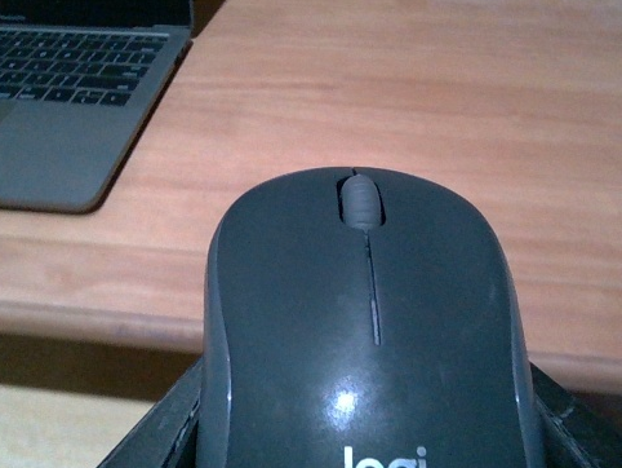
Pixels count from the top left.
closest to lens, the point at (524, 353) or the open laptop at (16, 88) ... the point at (524, 353)
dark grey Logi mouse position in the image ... (371, 319)
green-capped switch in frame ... no
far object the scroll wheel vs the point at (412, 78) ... the point at (412, 78)
